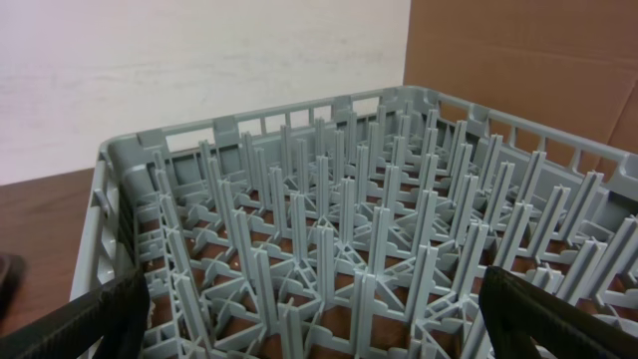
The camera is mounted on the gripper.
Estimate how far pixel (424, 290) lies from pixel (489, 37) in the physical scene. Use centimetres.
Answer:
43.5
does pixel (481, 220) sit further than 75 centimeters away from the lens
Answer yes or no.
Answer:
no
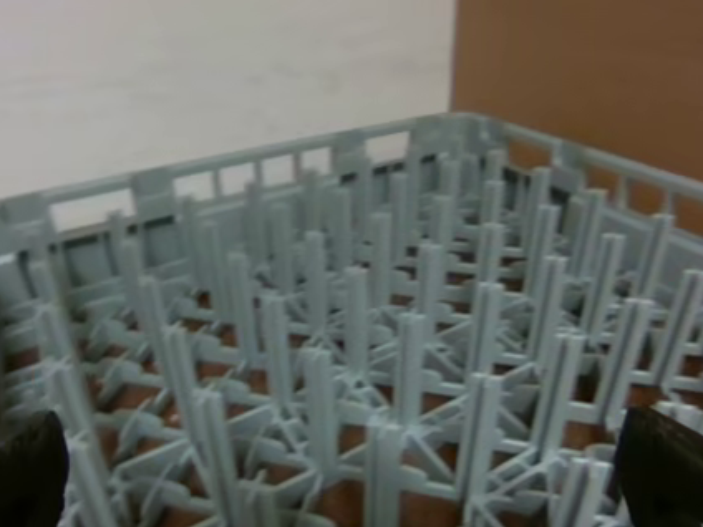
Estimate how far pixel (176, 259) lies from pixel (189, 4) in the physical scene. Use centimetres.
Answer:
26.4
does pixel (189, 4) sit further than 30 centimeters away from the lens
Answer yes or no.
Answer:
yes
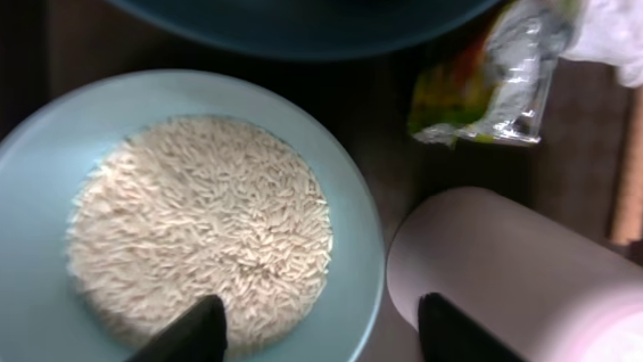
Estimate how far pixel (477, 236) lies from pixel (36, 147) in the physical scene. Use centimetres.
Answer:
15.0
does pixel (596, 24) sit further than 9 centimeters away from the lens
Answer yes or no.
Answer:
yes
